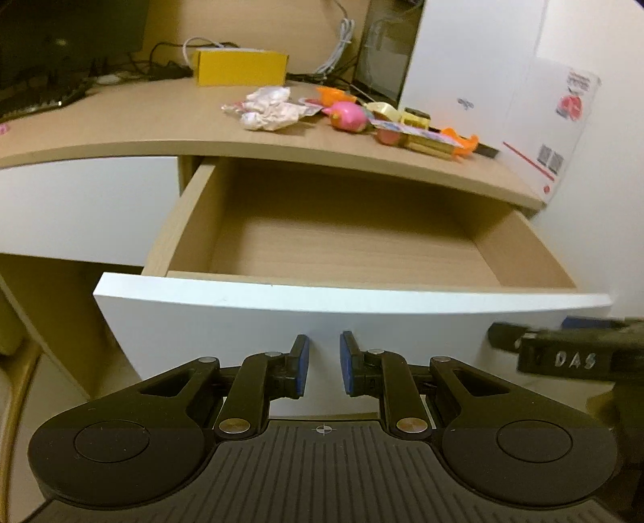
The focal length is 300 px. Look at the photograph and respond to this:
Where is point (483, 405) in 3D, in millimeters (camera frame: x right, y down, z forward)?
(41, 34, 62)

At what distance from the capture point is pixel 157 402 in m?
0.06

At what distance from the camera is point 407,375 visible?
84mm

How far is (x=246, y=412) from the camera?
0.07 metres

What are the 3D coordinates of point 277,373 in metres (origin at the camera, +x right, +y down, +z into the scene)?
(-0.015, 0.034, 0.095)

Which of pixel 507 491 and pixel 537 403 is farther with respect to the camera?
pixel 537 403

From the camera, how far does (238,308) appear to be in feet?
0.43

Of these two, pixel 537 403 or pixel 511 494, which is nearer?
pixel 511 494

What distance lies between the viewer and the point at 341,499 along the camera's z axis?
40 millimetres

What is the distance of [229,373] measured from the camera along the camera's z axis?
0.296 ft

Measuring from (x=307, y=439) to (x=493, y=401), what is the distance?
4.8cm

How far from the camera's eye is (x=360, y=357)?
107 mm

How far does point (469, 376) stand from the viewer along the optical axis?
3.17 inches

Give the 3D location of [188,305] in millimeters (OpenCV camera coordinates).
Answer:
(-63, 15, 129)

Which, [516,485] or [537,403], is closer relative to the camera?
[516,485]

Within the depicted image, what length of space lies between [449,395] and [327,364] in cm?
9.5

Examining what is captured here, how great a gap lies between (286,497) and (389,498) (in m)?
0.02

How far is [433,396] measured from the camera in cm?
8.3

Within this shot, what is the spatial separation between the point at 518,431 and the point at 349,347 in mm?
77

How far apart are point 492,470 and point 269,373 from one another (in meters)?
0.07
